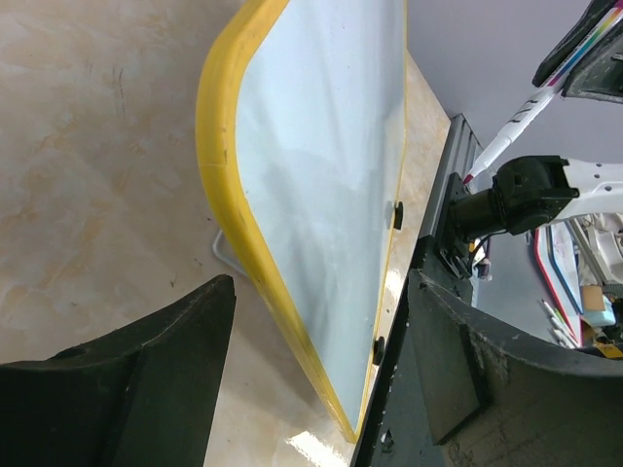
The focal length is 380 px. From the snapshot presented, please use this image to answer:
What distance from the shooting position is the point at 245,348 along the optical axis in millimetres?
256

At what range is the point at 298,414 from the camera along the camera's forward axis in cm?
27.0

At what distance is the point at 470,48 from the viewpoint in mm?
682

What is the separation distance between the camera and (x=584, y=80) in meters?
0.211

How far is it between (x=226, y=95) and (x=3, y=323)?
0.561ft

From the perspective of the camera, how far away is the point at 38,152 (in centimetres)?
20.1

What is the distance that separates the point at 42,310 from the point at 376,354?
25.7 centimetres

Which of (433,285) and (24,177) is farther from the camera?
(24,177)

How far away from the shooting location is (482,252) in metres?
0.592

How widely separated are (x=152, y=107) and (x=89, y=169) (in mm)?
68

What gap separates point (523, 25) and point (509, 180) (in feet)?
1.126

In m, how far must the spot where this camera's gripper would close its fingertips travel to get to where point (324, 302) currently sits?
0.018

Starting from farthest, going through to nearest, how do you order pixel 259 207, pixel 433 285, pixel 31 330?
1. pixel 31 330
2. pixel 433 285
3. pixel 259 207

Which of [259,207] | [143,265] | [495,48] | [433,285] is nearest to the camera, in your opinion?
[259,207]

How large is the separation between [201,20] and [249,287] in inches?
9.00

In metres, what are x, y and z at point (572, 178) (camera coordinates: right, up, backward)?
(0.309, 0.067, -0.453)

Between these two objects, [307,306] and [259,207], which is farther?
[307,306]

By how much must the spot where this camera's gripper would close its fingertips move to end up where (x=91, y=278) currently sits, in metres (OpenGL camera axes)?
(-0.121, -0.005, -0.053)

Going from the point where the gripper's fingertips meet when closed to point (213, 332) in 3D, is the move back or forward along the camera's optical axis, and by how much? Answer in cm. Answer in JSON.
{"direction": "back", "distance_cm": 2.9}

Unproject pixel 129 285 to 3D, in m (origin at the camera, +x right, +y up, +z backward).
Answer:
(-0.106, -0.029, -0.215)

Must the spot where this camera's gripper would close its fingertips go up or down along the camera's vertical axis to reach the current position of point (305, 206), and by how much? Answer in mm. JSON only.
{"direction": "up", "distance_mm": 29}

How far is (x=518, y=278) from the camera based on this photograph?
0.715 meters

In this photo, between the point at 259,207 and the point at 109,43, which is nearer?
the point at 259,207

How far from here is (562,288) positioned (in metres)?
0.904

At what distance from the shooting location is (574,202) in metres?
0.453

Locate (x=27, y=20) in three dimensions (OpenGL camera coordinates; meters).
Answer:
(-0.167, 0.123, -0.218)

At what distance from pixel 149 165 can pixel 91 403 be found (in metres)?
0.213
